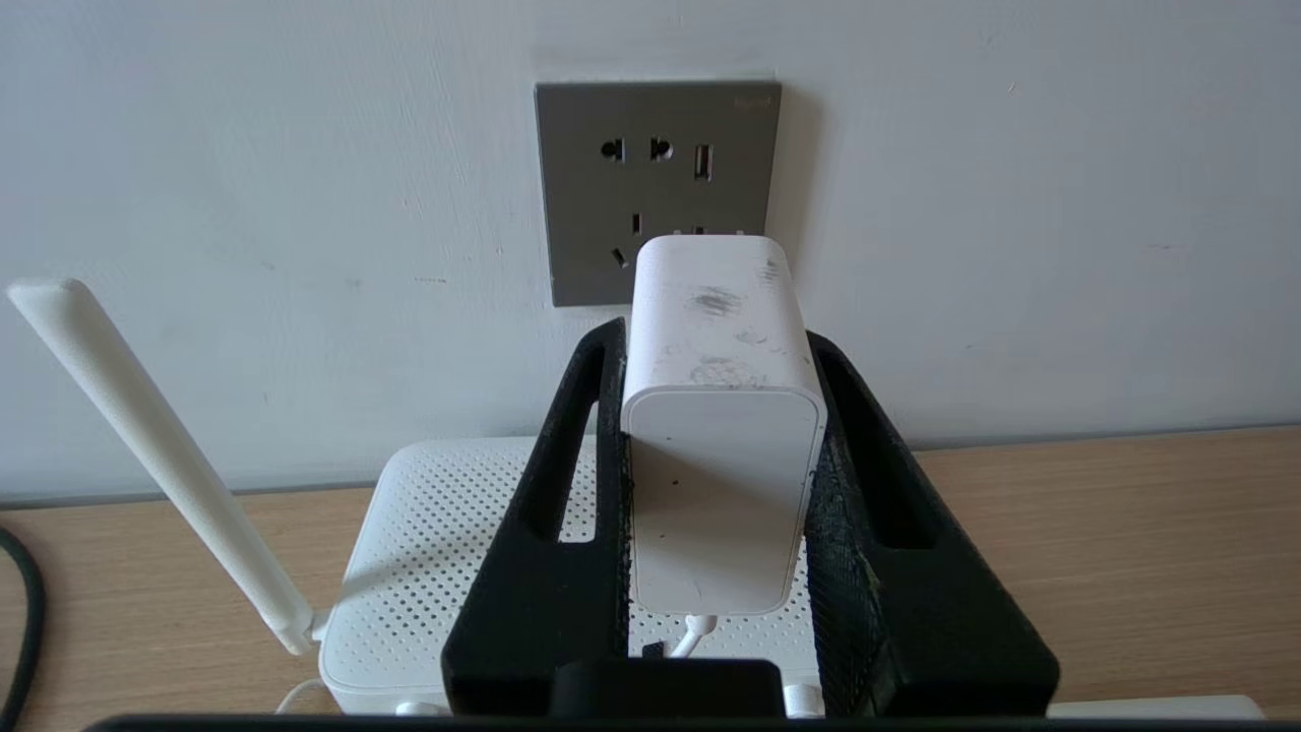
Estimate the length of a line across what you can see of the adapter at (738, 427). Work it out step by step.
True size ≈ 3.0 cm
Opposite edges: (621, 427), (824, 427)
Size in the image = 824 - 621 = 203 px
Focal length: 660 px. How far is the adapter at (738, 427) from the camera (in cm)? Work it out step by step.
Distance = focal length × true size / size in the image = 660 × 3.0 / 203 = 9.8 cm
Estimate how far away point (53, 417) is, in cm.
31.2
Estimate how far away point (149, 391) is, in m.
0.16
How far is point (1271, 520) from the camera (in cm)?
32.2
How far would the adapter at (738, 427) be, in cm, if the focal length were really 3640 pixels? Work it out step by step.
Distance = focal length × true size / size in the image = 3640 × 3.0 / 203 = 53.8 cm
